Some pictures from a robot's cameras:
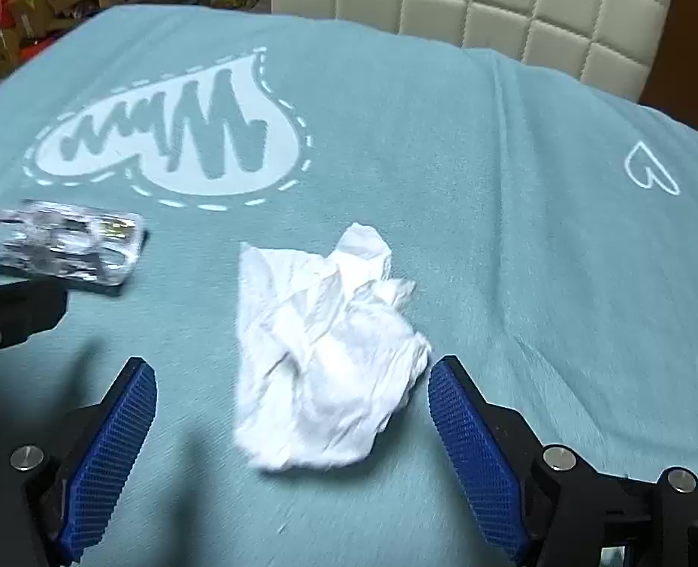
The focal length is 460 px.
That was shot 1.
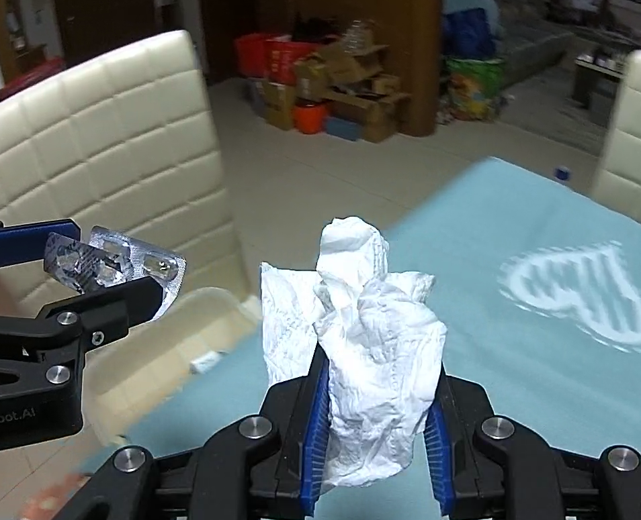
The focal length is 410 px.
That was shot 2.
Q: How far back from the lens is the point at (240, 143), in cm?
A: 238.0 centimeters.
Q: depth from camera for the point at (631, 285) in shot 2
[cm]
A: 33.8 centimeters.
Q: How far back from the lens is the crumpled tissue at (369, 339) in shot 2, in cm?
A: 9.8 centimeters.
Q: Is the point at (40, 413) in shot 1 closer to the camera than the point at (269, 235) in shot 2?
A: Yes.
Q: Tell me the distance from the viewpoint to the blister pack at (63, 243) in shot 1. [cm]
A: 15.1 centimeters.
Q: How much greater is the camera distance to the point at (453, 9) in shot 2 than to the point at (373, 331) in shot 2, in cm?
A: 211.3 centimeters.
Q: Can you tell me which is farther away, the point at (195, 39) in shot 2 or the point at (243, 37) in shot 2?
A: The point at (195, 39) in shot 2.
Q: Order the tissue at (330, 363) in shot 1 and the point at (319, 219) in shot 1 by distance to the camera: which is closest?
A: The tissue at (330, 363) in shot 1.
